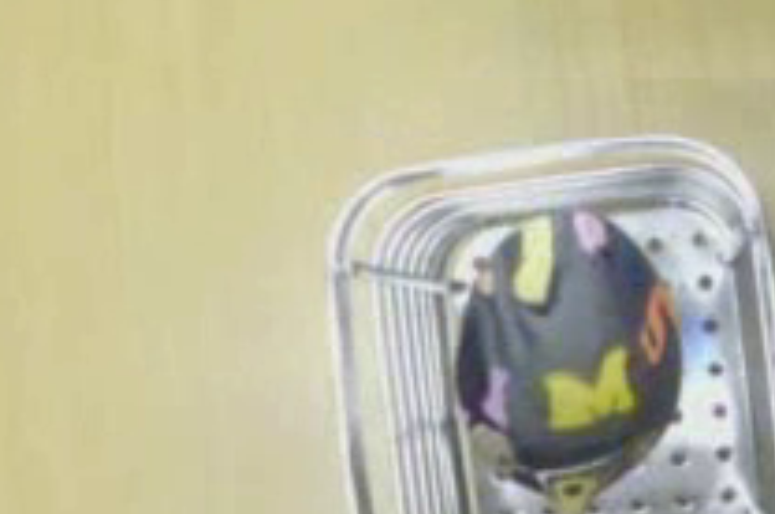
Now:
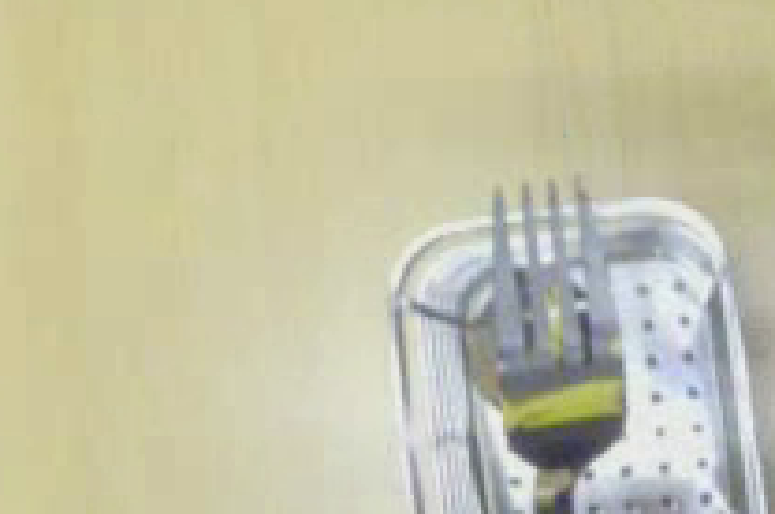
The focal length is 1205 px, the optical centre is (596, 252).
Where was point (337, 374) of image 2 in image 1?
[290, 332]
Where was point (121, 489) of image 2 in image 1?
[52, 473]
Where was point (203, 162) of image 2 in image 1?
[140, 96]
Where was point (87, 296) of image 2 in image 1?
[13, 252]
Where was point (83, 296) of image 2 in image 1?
[8, 252]
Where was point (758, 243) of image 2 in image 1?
out of view
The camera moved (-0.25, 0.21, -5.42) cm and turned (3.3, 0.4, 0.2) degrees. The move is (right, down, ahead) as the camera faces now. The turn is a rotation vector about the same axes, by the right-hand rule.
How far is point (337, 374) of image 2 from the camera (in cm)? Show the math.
In image 1: (290, 332)
Lens distortion: too large to triangulate
Estimated depth ≈ 35.4 cm
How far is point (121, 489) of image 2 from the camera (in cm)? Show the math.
In image 1: (52, 473)
Lens distortion: too large to triangulate
Estimated depth ≈ 35.3 cm
